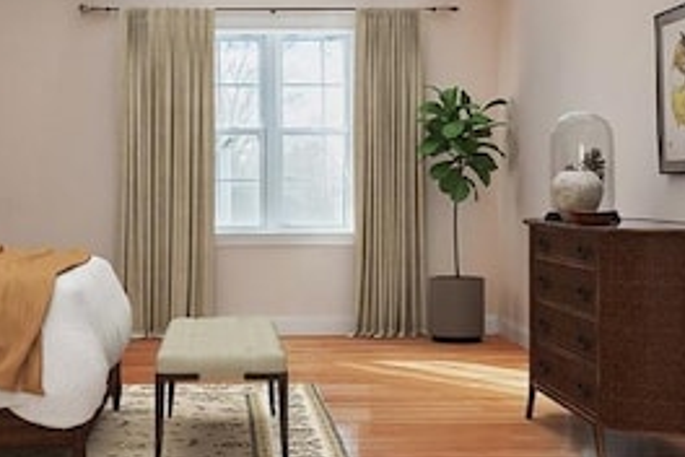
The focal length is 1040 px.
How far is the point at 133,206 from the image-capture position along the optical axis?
7.27m

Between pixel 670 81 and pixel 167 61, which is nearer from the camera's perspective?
pixel 670 81

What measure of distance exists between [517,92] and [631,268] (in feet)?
11.4

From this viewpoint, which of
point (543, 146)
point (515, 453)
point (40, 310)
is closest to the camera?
point (40, 310)

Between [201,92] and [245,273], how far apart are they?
136 centimetres

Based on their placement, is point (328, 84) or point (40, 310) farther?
point (328, 84)

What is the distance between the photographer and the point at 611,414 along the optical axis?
4.08 meters

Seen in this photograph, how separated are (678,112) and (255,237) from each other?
11.6 ft

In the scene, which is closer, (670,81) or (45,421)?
(45,421)

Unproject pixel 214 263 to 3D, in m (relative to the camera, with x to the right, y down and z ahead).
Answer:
(-0.93, 0.25, 7.48)

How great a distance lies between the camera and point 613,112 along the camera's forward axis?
18.3 feet

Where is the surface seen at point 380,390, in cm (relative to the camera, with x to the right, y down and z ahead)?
(18, 85, 557)

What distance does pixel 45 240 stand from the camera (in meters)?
7.26

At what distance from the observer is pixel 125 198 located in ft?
23.8

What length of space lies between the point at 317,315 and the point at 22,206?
230cm

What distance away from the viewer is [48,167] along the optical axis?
7.27 m

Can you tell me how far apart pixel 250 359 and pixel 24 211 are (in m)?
4.03

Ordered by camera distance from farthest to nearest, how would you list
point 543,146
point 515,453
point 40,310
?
point 543,146 > point 515,453 > point 40,310

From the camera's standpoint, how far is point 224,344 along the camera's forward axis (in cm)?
401

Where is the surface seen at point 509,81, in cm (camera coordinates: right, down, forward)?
(114, -102, 755)

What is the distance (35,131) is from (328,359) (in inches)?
106

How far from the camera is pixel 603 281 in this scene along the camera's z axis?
4104 mm

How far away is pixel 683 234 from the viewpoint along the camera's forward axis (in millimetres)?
4040
